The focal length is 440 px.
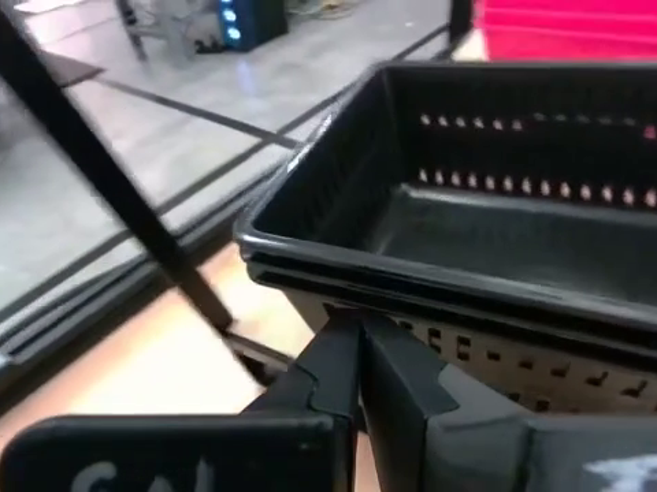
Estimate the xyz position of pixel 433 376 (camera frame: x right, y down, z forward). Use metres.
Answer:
(0.016, 0.021, 0.070)

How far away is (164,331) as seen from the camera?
232mm

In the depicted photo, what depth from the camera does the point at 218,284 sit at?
252 mm

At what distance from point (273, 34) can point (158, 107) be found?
1.112 meters

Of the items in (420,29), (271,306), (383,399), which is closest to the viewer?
(383,399)

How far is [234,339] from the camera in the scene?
0.175 metres

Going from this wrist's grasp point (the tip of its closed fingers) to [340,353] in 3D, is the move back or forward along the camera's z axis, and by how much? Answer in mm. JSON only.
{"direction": "back", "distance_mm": 31}

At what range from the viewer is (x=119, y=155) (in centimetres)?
223.4

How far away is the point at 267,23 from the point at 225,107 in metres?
1.059

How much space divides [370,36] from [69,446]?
10.862 feet

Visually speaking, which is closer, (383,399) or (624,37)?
(383,399)

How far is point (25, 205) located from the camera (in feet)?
6.514

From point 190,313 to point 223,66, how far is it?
122.61 inches

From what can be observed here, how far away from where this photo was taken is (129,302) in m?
0.242

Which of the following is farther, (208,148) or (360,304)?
(208,148)

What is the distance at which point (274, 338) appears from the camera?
6.71 inches

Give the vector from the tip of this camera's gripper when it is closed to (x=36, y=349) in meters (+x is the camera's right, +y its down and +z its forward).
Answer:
(-0.151, 0.031, 0.102)

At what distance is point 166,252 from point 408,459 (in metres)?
0.105

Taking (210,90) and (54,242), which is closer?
(54,242)

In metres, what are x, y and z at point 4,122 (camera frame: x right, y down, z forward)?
(-2.039, -0.780, 2.705)

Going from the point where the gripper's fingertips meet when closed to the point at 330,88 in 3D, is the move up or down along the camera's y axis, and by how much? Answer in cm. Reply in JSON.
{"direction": "up", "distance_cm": 89.5}

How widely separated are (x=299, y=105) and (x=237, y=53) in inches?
44.90

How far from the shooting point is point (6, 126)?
2.699m

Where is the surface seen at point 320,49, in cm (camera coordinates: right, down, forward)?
(-5.2, -130.3, 294.9)

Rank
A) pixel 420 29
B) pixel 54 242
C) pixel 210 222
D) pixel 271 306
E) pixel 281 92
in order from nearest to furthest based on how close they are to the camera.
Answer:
pixel 271 306, pixel 210 222, pixel 54 242, pixel 281 92, pixel 420 29

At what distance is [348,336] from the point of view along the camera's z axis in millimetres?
87

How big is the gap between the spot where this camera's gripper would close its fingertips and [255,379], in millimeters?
104
